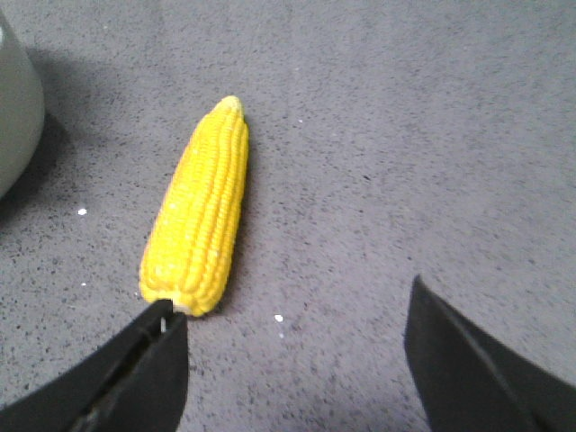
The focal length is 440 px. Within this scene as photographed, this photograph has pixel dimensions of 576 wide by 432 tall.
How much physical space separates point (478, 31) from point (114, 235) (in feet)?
1.379

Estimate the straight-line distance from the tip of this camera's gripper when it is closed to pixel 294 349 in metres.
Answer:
0.157

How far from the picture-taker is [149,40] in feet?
1.477

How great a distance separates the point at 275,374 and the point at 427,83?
0.304 m

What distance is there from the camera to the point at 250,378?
253 millimetres

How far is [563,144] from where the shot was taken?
0.376m

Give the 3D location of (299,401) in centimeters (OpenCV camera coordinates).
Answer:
(0.8, 10.9, 24.7)

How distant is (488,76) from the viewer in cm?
43.0

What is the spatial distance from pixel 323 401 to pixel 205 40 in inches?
14.14

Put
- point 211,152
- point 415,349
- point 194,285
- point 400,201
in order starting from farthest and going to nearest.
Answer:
point 400,201 → point 211,152 → point 194,285 → point 415,349

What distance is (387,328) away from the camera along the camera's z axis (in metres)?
0.273

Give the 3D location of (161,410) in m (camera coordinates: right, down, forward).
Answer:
(-0.027, 0.045, 0.098)

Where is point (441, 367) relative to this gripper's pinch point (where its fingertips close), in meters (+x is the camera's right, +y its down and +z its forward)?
(0.029, 0.002, -0.024)

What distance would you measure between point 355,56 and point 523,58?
0.170 m

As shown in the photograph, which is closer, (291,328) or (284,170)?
(291,328)

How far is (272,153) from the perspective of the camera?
0.360 meters

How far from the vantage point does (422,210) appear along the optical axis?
329 millimetres

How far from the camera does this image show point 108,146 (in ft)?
1.180

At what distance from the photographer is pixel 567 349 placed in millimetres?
269

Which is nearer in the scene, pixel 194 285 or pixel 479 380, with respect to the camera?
pixel 479 380

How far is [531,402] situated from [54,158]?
363 millimetres

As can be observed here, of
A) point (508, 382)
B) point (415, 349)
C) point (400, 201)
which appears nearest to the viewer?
point (508, 382)

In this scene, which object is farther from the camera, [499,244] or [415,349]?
[499,244]

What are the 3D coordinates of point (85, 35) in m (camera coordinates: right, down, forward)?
(-0.202, -0.172, 0.451)

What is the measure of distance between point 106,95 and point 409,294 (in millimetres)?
305

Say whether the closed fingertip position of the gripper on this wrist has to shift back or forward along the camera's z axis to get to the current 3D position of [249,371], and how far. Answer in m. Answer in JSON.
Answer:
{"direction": "forward", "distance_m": 0.139}

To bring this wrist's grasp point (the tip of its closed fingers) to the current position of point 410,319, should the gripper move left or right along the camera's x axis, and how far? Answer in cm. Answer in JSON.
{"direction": "right", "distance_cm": 2.8}
